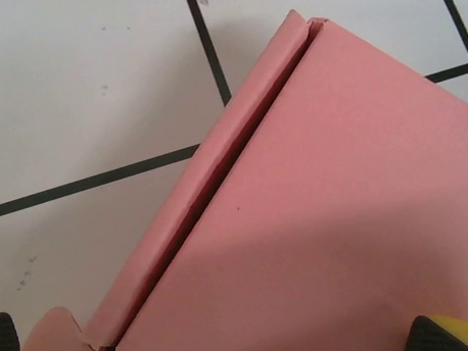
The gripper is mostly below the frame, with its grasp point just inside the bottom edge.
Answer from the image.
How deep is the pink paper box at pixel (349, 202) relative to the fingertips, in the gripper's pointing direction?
2 cm

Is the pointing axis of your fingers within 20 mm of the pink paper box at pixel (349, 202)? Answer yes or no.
No

